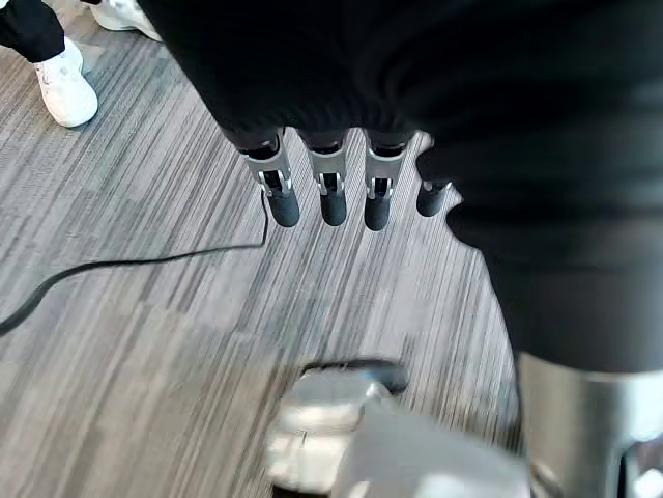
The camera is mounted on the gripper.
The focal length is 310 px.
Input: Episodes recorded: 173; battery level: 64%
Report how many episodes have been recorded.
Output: 173 episodes
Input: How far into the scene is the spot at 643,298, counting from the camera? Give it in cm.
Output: 6.2 centimeters
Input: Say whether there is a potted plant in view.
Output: No, there isn't.
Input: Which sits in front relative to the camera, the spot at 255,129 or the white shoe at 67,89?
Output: the spot at 255,129
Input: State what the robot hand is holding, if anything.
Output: The robot hand doesn't appear to be holding anything.
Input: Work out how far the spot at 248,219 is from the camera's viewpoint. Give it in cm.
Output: 69.2 centimeters
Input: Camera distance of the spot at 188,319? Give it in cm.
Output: 63.2 centimeters
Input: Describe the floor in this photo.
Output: The floor is covered in grey and brownish material with a streaky, striped pattern.
